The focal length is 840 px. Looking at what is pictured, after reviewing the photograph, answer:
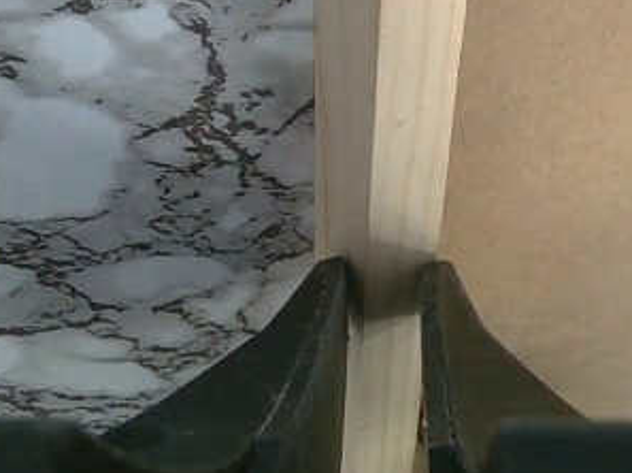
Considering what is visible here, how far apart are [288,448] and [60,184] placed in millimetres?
69

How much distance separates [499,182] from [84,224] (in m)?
0.07

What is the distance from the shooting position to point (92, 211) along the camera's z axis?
13.5 centimetres

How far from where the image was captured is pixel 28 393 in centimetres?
15.2

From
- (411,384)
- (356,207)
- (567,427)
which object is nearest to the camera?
(567,427)

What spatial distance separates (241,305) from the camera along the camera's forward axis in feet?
0.53

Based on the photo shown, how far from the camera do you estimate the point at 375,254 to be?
138mm

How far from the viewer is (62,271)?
5.50 inches

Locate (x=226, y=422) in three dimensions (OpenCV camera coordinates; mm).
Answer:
(-8, 17, 82)

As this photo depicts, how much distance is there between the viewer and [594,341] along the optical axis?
20.8 centimetres

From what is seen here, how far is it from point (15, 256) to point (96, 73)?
1.29 inches

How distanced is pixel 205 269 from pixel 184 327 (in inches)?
0.51

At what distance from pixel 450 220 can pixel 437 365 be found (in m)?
0.06

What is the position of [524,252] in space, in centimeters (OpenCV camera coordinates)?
(4.4, 0.3, 17.3)

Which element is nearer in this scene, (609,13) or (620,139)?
(609,13)

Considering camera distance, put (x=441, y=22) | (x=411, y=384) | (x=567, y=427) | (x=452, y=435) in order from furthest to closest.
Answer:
(x=411, y=384), (x=441, y=22), (x=452, y=435), (x=567, y=427)

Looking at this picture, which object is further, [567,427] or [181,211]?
[181,211]

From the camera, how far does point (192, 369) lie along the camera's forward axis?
0.546 feet

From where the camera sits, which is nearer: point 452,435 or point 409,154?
point 452,435

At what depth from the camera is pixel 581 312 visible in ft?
0.65

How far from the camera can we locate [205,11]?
122 millimetres

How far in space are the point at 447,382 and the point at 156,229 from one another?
6.8 cm

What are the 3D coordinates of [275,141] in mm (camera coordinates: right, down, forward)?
(-7, -16, 142)
